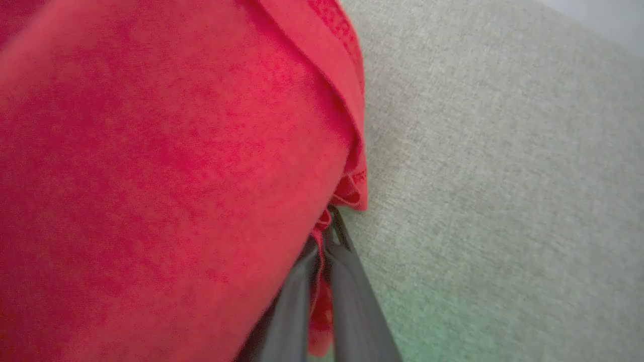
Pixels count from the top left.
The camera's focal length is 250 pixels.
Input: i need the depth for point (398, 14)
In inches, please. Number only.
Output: 5.5
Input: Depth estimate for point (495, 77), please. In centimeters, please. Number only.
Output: 12.5
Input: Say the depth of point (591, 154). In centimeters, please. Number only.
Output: 11.8
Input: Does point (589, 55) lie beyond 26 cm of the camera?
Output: no
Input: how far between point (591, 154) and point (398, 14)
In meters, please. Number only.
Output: 0.126
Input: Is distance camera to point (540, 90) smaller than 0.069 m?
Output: no
